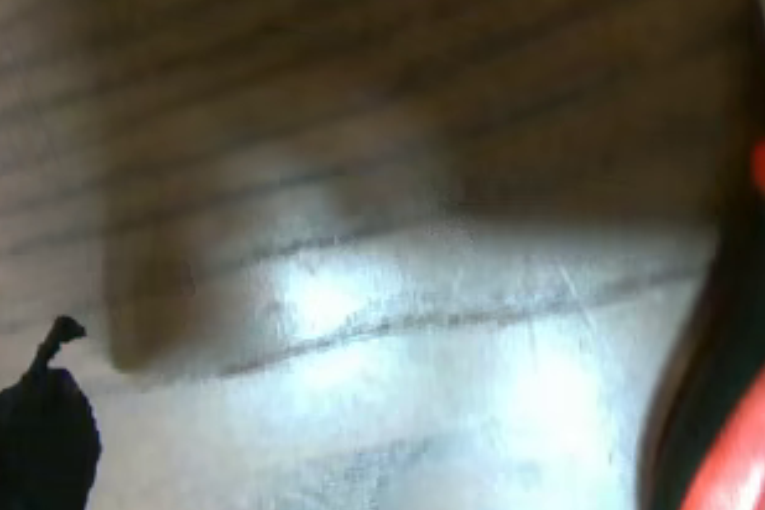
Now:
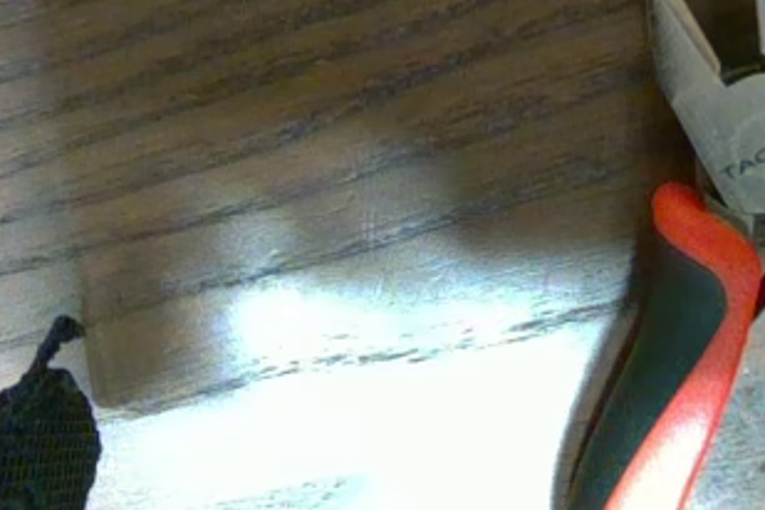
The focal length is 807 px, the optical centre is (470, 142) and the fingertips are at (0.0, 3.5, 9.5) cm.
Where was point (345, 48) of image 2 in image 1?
[429, 11]
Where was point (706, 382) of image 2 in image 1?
out of view
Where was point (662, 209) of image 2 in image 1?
[762, 167]
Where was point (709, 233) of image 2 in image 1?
out of view
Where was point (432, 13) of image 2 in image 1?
out of view
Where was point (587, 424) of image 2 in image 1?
[677, 391]
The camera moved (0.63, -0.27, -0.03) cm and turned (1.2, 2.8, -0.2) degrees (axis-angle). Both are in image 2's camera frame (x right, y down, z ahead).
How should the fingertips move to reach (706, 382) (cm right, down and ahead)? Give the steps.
In image 1: out of view, so can't triangulate
Estimated depth: about 8.8 cm
Right of the camera = (x - centre x) * depth / focal length = (706 - 470) * 8.8 / 807 = 2.6 cm
Down from the camera = (y - centre y) * depth / focal length = (382 - 142) * 8.8 / 807 = 2.6 cm
Offset = (right, down, depth) - fingertips = (2.6, 2.6, 8.8) - (0.0, 3.5, 9.5) = (2.6, -0.9, -0.7) cm
Between the fingers? maybe
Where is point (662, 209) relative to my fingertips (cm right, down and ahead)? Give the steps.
In image 1: (762, 167)
Lens distortion: small
Corrected for the turn = (762, 167) rotated by (-1.2, -2.8, 0.2) degrees = (718, 184)
Parallax in x = 718 - 662 = 56 px
Pixels from centre = 718 - 470 = 248 px
Depth = (focal length * move right - pixels from centre * move ahead) / parallax = (807 * 0.63 - 248 * (-0.03)) / 56 = (508.41 - (-7.44)) / 56 = 515.85 / 56 = 9.2 cm
Right of the camera = (x - centre x) * depth / focal length = (662 - 470) * 9.2 / 807 = 2.2 cm
Down from the camera = (y - centre y) * depth / focal length = (209 - 142) * 9.2 / 807 = 0.8 cm
Offset = (right, down, depth) - fingertips = (2.2, 0.8, 9.2) - (0.0, 3.5, 9.5) = (2.2, -2.7, -0.3) cm
Between the fingers? no
